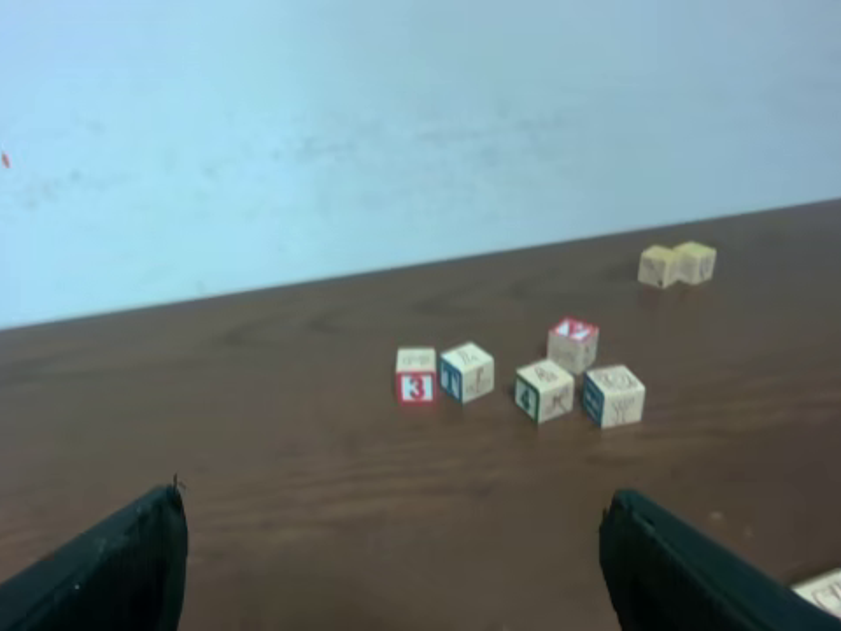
How far is the red-faced cube seen at column 416, row 367 in front of your fingers, counting only the gripper's forward direction? 0.30 meters.
For the next grasp on the red-faced cube seen at column 416, row 367, shift left or shift right? Right.
